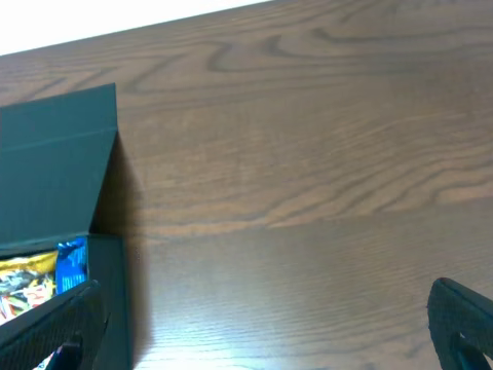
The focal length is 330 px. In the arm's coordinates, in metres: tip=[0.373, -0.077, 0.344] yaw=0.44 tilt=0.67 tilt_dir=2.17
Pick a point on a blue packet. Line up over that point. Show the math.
Blue packet: pixel (72, 250)
Going straight down, the gripper lands at: (294, 270)
Error right in the picture ≈ -0.269 m
Error up in the picture ≈ 0.022 m
Picture right, in the arm's axes = (cos(yaw), sin(yaw)) = (cos(0.44), sin(0.44)) = (0.905, 0.426)
Picture up, in the arm's axes = (-sin(yaw), cos(yaw)) = (-0.426, 0.905)
Move = error right · picture right + error up · picture up = -0.269 · (0.905, 0.426) + 0.022 · (-0.426, 0.905) = (-0.253, -0.095) m
Goal = tip + move = (0.373, -0.077) + (-0.253, -0.095) = (0.120, -0.172) m
Distance to move = √((-0.253)² + (-0.095)²) = 0.270 m
Lined up to begin with (within 0.02 m)? 0.270 ≥ 0.02, so no
